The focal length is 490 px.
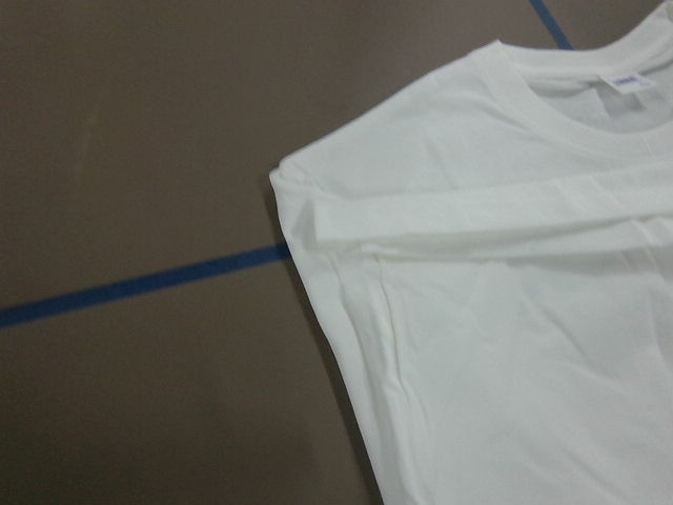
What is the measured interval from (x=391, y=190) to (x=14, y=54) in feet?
0.818

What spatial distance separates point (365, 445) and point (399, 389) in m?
0.031

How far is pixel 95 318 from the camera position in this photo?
243mm

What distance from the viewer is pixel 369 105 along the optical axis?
0.312 meters

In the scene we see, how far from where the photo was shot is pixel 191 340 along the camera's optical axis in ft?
0.806

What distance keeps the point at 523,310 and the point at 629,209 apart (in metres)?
0.091

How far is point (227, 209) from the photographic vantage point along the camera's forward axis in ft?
0.896

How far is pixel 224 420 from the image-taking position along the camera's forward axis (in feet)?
0.770

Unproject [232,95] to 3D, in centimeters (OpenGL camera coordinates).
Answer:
(-6.5, 10.0, -30.6)

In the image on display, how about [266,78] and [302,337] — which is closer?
[302,337]

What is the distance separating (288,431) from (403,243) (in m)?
0.114

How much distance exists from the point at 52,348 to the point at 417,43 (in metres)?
0.292

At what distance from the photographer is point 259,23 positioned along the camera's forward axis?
13.02 inches

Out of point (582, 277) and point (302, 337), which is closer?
point (302, 337)

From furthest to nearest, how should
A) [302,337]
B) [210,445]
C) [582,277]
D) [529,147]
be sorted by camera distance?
[529,147]
[582,277]
[302,337]
[210,445]

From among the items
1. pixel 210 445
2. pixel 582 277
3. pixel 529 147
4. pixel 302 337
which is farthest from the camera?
pixel 529 147

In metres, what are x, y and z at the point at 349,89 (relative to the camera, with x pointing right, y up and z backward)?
(0.008, 0.107, -0.318)

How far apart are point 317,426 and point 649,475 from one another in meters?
0.171

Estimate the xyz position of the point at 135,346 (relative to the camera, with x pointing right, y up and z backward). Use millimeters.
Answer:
(-99, -45, -241)

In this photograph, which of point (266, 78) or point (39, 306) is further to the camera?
point (266, 78)

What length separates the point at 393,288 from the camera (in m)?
0.260

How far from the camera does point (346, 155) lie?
290mm

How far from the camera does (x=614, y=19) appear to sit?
369mm
